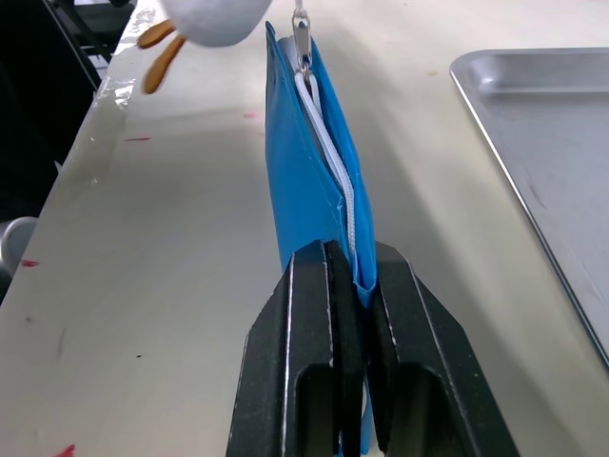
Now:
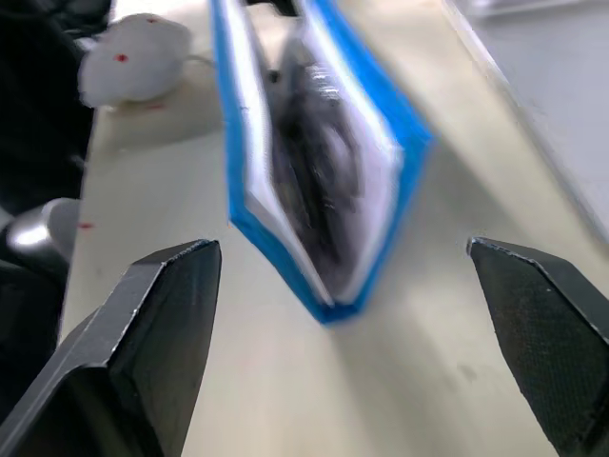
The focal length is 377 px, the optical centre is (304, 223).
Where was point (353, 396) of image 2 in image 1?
out of view
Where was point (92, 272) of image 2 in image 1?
[19, 320]
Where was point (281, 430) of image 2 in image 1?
out of view
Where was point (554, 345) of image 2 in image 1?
on the gripper
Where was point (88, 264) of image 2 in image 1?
[17, 308]
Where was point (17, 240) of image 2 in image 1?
out of view
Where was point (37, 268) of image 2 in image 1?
out of view
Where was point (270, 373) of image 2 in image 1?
out of view
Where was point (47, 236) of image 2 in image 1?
[0, 257]
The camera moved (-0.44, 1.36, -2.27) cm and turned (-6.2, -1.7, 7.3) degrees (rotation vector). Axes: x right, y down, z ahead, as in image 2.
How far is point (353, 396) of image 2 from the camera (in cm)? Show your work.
Match in image 1: out of view, so can't triangulate
Depth by eye ≈ 13.8 cm
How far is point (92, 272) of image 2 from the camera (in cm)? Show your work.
Match in image 1: (19, 320)
Lens distortion: small
With the camera's turn undone = (19, 320) rotated by (6.2, 1.7, -7.3) degrees = (55, 309)
Parallax in x = 55 − 92 = -37 px
Pixels from centre = 55 − 304 = -249 px
Depth = (focal length × move right − pixels from centre × move ahead) / parallax = (377 × (-0.44) − (-249) × (-2.27)) / (-37) = (-165.88 − 565.23) / (-37) = -731.11 / (-37) = 19.8 cm
